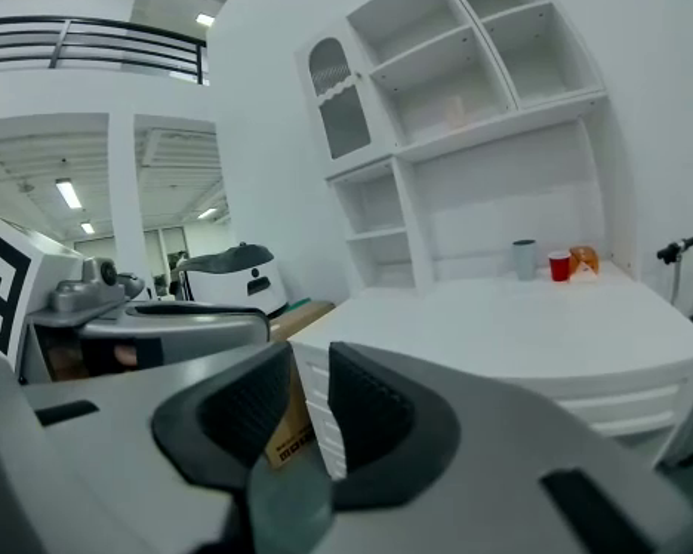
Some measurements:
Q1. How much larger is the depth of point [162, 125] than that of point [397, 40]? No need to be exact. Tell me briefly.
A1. Around 63 cm, I think.

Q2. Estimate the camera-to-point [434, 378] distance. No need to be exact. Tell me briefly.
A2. That's 8 cm.

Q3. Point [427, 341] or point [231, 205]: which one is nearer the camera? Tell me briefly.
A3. Point [427, 341] is nearer the lens.

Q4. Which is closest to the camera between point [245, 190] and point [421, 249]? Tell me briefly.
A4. It looks like point [421, 249] is nearer.

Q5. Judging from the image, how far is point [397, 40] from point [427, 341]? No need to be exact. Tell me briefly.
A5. Close to 118 cm.

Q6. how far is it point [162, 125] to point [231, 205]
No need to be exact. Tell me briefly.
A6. Around 104 cm, point to point.

